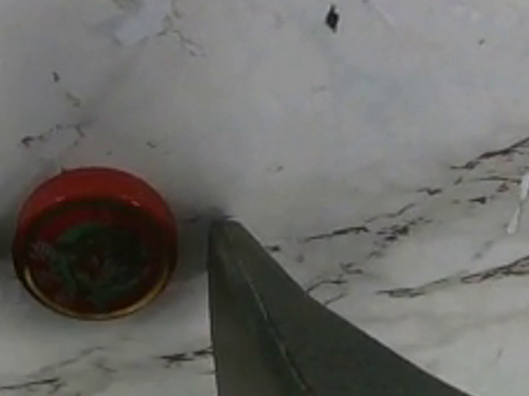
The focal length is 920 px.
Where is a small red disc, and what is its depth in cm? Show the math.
Position in the image: (99, 235)
Edge pixels: (15, 244), (176, 244)
Apparent size = 176 − 15 = 161 px
True size ≈ 2.5 cm
Depth = focal length × true size ÷ apparent size = 920 × 2.5 ÷ 161 = 14.3 cm
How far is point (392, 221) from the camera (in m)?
0.149
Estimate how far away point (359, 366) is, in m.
0.087
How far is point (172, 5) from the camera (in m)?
0.131
